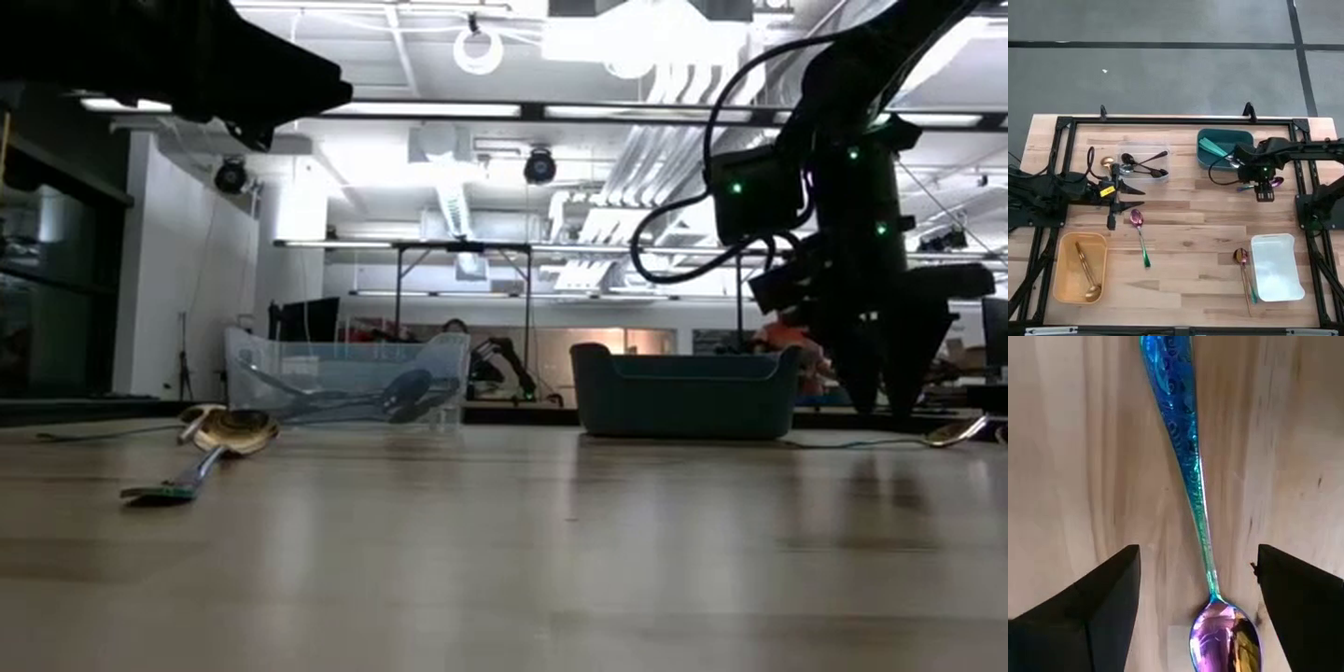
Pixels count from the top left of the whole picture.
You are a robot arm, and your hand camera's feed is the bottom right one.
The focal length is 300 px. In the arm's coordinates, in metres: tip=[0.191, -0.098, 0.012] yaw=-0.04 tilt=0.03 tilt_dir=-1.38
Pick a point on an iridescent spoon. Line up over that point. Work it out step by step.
Iridescent spoon: pixel (1192, 486)
Spot straight below the gripper: (1199, 528)
Offset right in the picture ≈ -0.004 m
Offset up in the picture ≈ 0.019 m
Picture right, in the arm's axes = (cos(yaw), sin(yaw)) = (cos(-0.04), sin(-0.04)) = (0.999, -0.040)
Picture up, in the arm's axes = (-sin(yaw), cos(yaw)) = (0.040, 0.999)
Move = offset right * picture right + offset up * picture up = -0.004 * (0.999, -0.040) + 0.019 * (0.040, 0.999) = (-0.003, 0.019) m
Target = tip + move = (0.191, -0.098) + (-0.003, 0.019) = (0.188, -0.079) m
Length of the move = sqrt((-0.003)^2 + 0.019^2) = 0.019 m
Lined up before the move (within 0.02 m)? 0.019 < 0.02, so yes
